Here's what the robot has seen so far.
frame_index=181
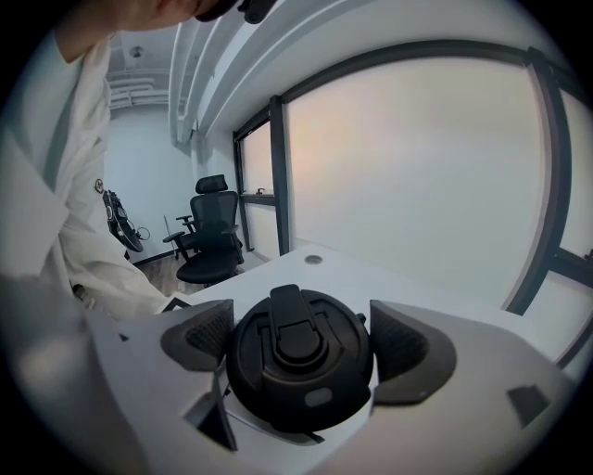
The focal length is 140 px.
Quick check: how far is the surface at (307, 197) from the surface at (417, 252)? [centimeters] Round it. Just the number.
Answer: 81
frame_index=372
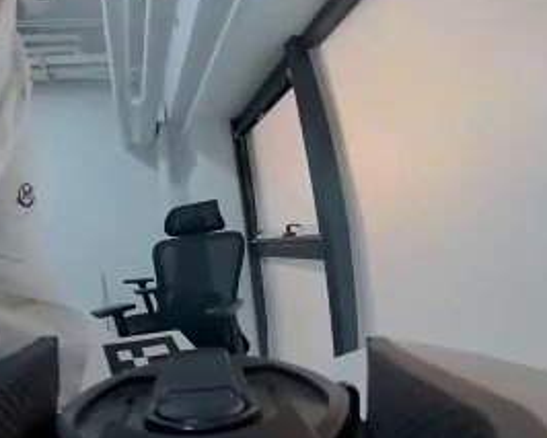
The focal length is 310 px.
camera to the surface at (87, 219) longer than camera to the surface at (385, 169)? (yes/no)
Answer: Yes
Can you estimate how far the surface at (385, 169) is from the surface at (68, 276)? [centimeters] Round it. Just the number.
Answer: 294
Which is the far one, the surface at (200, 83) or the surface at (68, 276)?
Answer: surface at (68, 276)
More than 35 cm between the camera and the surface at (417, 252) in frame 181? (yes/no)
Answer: Yes
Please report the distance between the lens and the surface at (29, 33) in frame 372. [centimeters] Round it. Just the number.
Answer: 201
